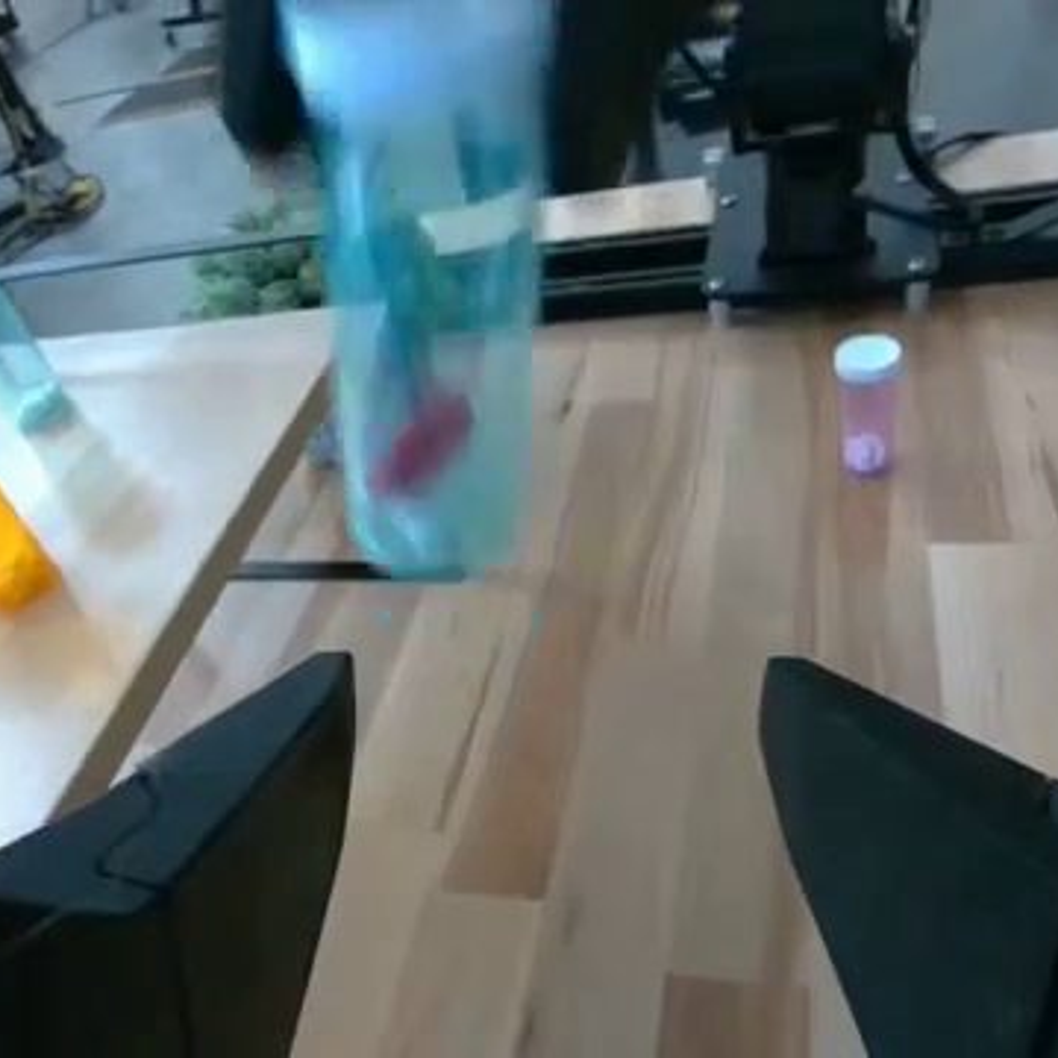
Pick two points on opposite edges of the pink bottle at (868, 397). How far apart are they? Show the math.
Actual size ≈ 6.4 cm
Opposite edges: (868, 336), (868, 474)
Apparent size = 474 − 336 = 138 px
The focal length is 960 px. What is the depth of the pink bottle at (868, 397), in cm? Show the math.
Distance from the camera = focal length × actual size / apparent size = 960 × 6.4 / 138 = 44.5 cm
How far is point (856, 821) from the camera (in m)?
0.09
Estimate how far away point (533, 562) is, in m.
0.45
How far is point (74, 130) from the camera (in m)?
4.71
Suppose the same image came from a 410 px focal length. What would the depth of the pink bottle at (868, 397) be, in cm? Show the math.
Distance from the camera = focal length × actual size / apparent size = 410 × 6.4 / 138 = 19.0 cm
